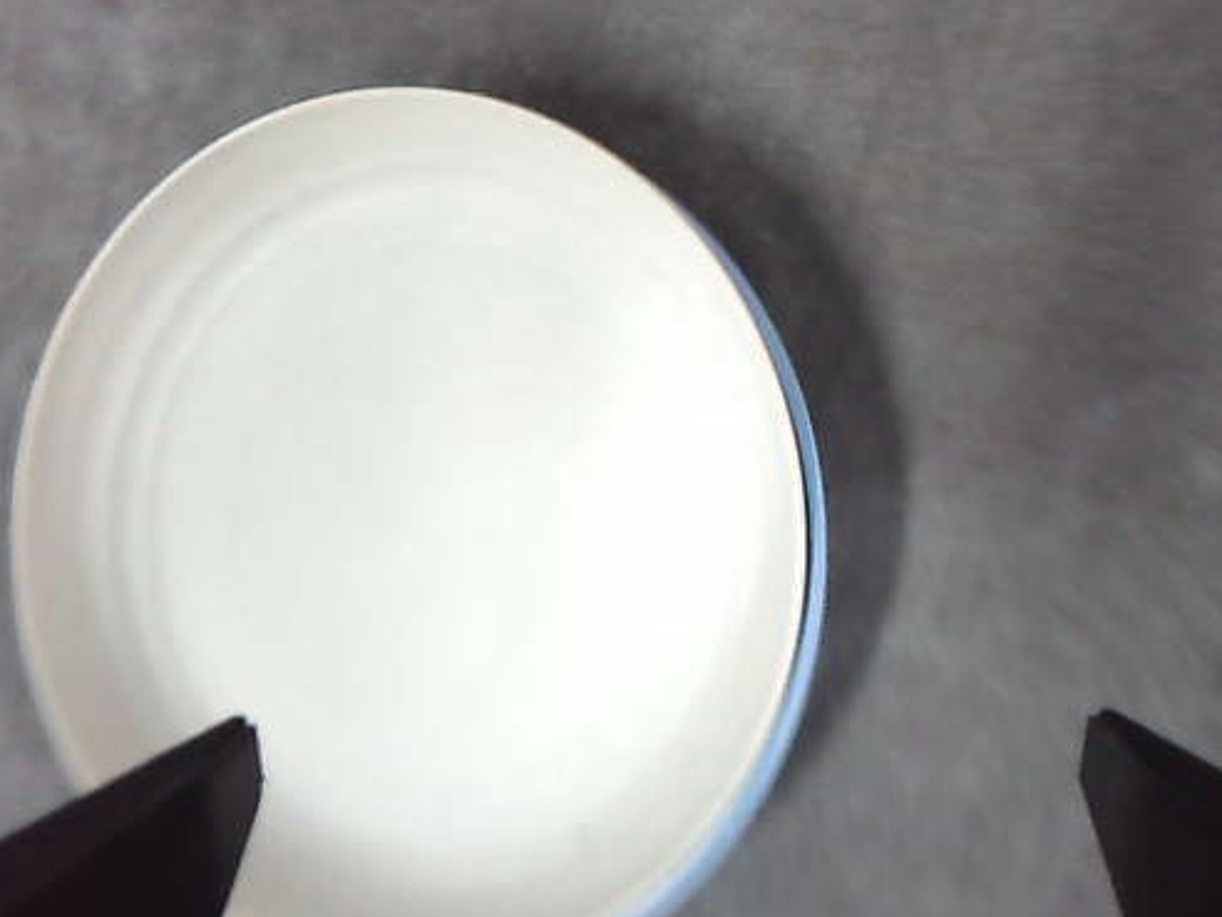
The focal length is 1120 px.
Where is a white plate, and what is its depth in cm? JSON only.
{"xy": [416, 460], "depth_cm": 27.3}
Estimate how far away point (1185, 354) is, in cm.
21.8
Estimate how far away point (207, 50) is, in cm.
31.8
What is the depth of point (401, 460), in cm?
27.5
